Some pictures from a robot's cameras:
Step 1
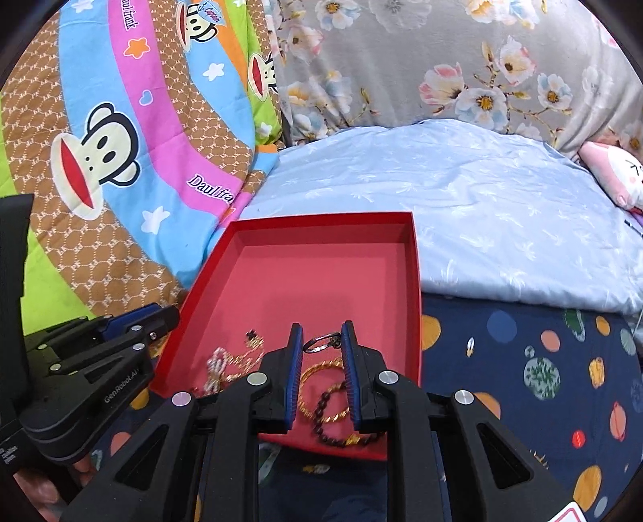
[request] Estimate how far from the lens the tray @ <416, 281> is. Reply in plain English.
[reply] Close to 8.4 in.
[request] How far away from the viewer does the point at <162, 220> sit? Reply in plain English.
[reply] It's roughly 14.5 in from the lens.
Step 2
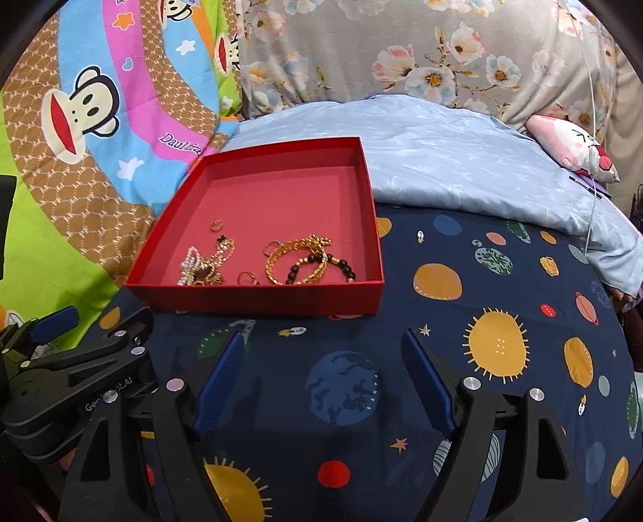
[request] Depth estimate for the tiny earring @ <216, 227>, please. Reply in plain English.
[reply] I'd say 11.3 in.
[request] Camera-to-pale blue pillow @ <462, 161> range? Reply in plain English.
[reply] I'd estimate 15.6 in.
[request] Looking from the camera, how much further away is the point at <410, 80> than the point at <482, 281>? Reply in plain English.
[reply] Depth difference is 21.0 in.
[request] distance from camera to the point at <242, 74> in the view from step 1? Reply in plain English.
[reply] That's 22.6 in.
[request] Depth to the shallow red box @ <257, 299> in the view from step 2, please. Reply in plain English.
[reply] Estimated at 7.3 in.
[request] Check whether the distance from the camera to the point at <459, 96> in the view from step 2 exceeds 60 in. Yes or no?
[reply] no
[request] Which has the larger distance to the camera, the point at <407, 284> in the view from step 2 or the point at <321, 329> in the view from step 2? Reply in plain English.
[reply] Looks like the point at <407, 284> in the view from step 2.
